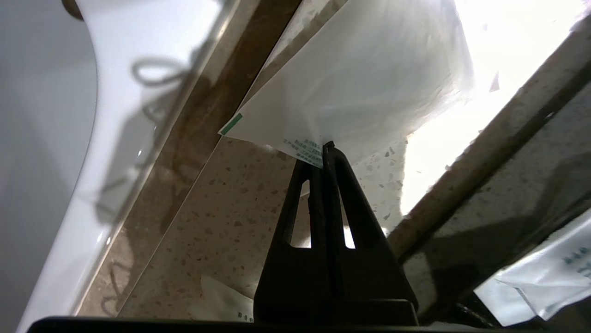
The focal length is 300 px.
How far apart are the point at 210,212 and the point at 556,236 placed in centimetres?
16.4

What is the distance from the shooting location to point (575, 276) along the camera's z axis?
0.128 metres

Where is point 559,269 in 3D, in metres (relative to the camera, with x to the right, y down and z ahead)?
(0.115, 0.043, 0.130)

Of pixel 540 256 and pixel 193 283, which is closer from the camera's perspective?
pixel 540 256

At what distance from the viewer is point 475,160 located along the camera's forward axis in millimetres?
148

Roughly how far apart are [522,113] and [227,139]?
0.141 m

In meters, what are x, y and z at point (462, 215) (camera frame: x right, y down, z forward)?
(0.085, 0.023, 0.153)

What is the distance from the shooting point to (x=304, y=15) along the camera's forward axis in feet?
0.428

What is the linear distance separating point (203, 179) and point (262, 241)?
46 mm

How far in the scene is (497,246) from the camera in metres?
0.149

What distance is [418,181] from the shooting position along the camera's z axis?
0.154 metres

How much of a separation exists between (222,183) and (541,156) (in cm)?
15.5

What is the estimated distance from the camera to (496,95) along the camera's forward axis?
0.457 ft

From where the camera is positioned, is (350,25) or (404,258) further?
(404,258)

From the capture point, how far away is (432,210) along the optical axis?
6.21 inches

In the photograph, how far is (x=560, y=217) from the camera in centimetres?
13.5
